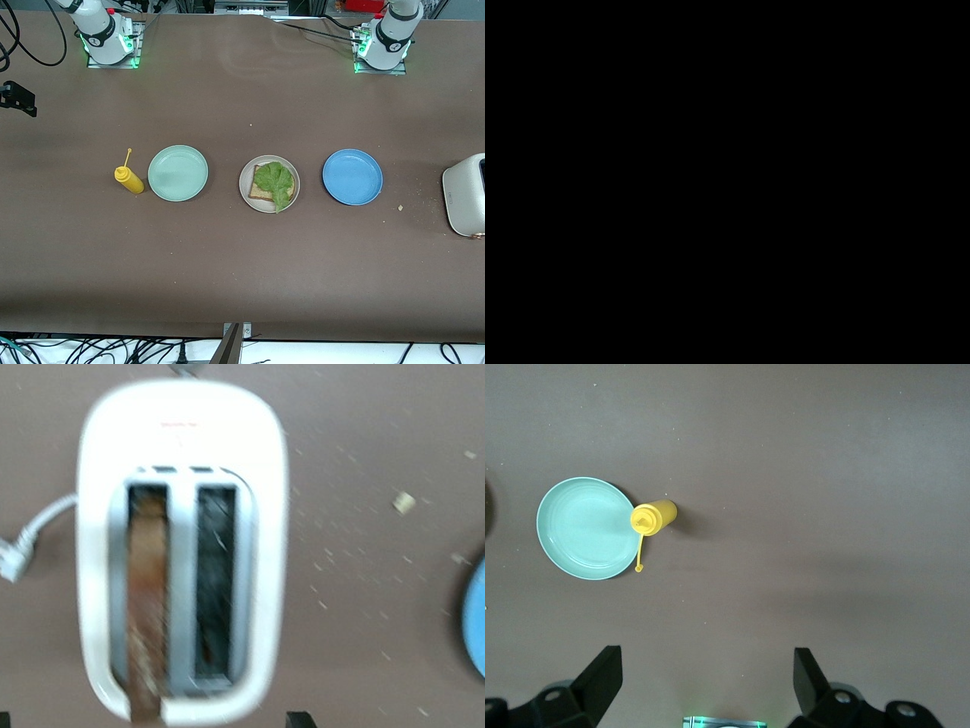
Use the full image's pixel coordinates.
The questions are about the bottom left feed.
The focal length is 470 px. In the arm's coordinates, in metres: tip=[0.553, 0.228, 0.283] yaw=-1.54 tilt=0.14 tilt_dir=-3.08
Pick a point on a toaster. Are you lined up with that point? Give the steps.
Toaster: at (181, 432)
Spot straight below the gripper: (156, 653)
Gap right in the image ≈ 0.015 m
Gap up in the image ≈ 0.100 m
Image right, in the arm's axes = (cos(yaw), sin(yaw)) = (cos(-1.54), sin(-1.54)) = (0.031, -1.000)
Image up, in the arm's axes = (-sin(yaw), cos(yaw)) = (1.000, 0.031)
Move = gap right × image right + gap up × image up = 0.015 × (0.031, -1.000) + 0.100 × (1.000, 0.031) = (0.100, -0.012) m
Target = tip + move = (0.553, 0.228) + (0.100, -0.012) = (0.653, 0.216) m
Length of the move = √(0.100² + (-0.012)²) = 0.101 m
Lined up (within 0.02 m)? 0.101 ≥ 0.02, so no
